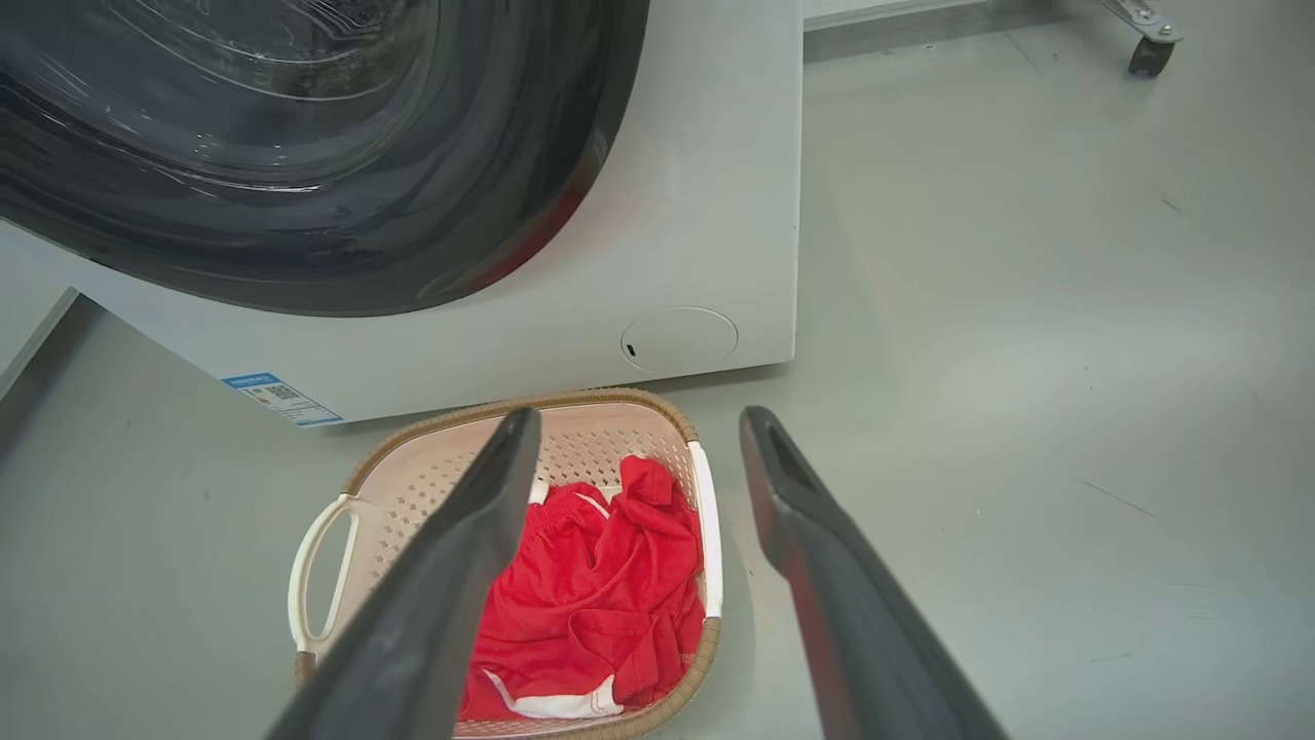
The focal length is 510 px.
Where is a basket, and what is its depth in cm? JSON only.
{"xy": [604, 424], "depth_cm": 42.2}
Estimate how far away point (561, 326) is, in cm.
45.7
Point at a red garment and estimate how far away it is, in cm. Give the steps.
Pixel: (596, 607)
Edge pixels: (573, 485), (583, 694)
Span in the image = sqrt((583 - 573)**2 + (694 - 485)**2) = 209 px
Actual span ~ 16.9 cm
Depth = focal length * actual span / span in the image = 510 * 16.9 / 209 = 41.2 cm
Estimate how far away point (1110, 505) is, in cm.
40.5
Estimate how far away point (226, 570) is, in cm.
59.1
